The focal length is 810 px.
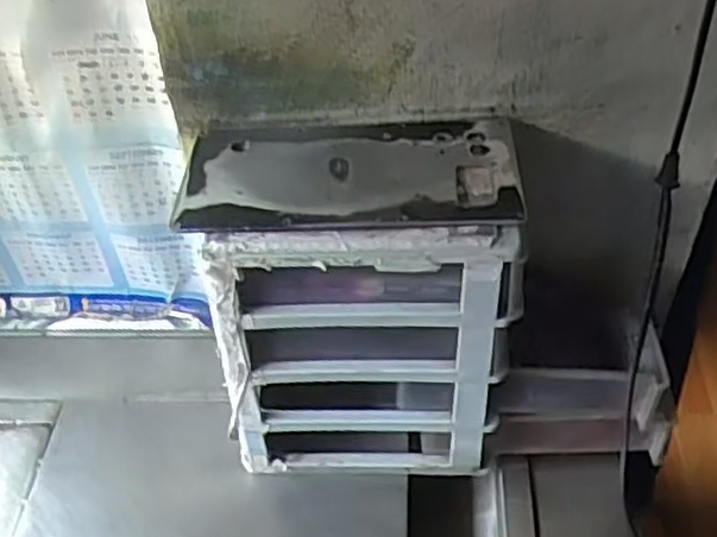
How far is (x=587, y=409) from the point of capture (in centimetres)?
64.8

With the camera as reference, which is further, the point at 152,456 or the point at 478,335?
the point at 152,456

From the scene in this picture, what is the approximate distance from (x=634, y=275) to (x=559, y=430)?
0.150 meters

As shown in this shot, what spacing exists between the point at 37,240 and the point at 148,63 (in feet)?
0.778

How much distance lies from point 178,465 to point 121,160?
10.63 inches

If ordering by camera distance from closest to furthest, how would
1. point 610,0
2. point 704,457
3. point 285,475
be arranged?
point 610,0
point 285,475
point 704,457

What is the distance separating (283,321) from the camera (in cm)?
56.8

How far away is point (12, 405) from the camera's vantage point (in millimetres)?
755

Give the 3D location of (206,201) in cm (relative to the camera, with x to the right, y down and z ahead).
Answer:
(-10.6, -4.7, 56.6)

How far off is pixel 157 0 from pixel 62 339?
15.14 inches

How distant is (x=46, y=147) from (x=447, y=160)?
1.127ft

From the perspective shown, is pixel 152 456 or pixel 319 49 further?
pixel 152 456

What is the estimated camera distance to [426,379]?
612 millimetres

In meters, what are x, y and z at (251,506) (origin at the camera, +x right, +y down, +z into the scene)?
(-0.090, 0.201, 0.684)

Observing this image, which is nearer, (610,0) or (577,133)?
(610,0)

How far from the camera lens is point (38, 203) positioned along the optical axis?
2.418 ft

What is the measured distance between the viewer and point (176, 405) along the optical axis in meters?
0.752

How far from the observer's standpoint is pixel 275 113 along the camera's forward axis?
24.82 inches

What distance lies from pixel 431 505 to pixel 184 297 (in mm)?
314

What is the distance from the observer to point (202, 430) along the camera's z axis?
73.1cm

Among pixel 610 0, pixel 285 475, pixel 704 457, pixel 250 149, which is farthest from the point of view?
pixel 704 457

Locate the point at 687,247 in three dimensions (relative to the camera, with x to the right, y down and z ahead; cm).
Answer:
(28.5, -1.8, 71.0)

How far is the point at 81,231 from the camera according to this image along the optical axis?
760mm
